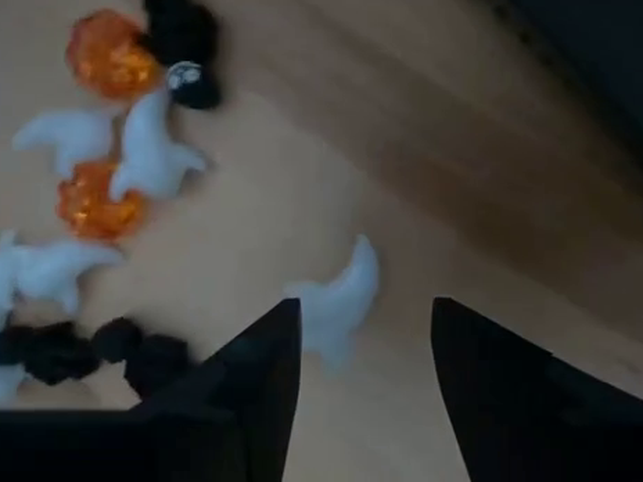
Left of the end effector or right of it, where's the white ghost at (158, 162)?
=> Left, no doubt.
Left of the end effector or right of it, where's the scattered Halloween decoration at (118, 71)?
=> Left, no doubt.
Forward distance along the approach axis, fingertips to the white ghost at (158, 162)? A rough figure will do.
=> Approximately 1in.
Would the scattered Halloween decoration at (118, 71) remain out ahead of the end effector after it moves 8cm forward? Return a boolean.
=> false
